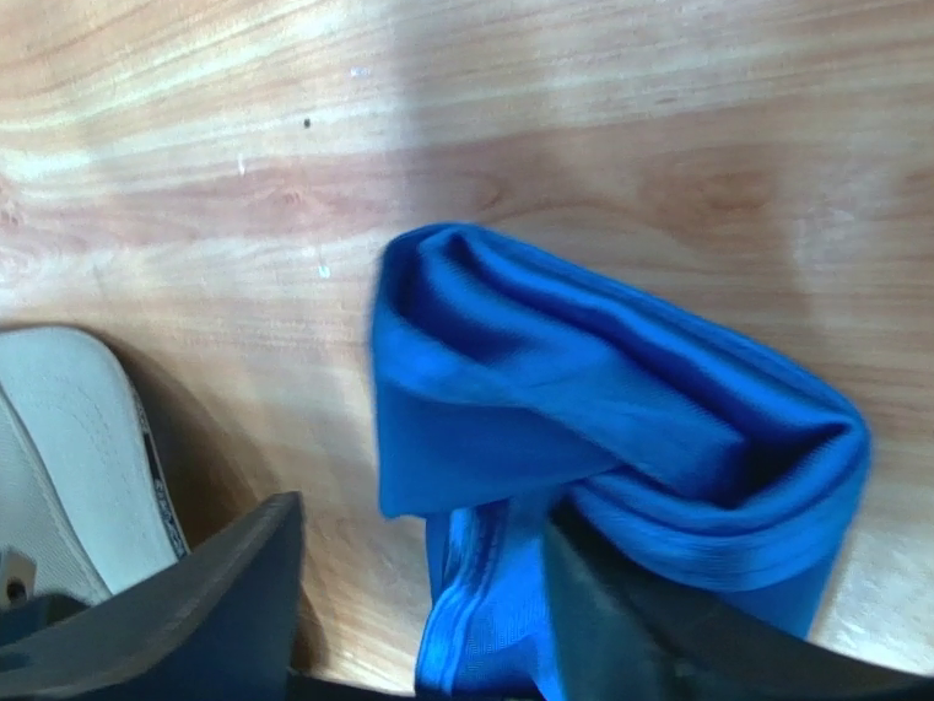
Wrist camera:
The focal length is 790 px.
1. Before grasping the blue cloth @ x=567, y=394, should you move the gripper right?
Yes
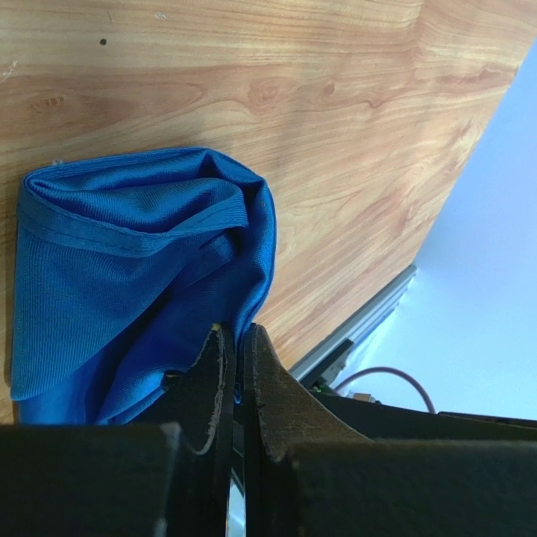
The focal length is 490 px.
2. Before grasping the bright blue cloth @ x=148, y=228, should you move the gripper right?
No
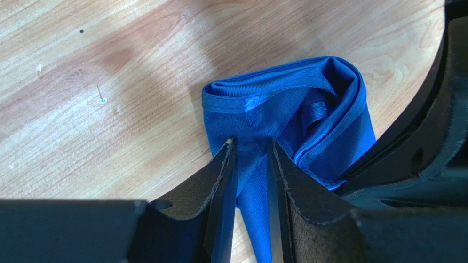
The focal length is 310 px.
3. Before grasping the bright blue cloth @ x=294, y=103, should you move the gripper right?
Yes
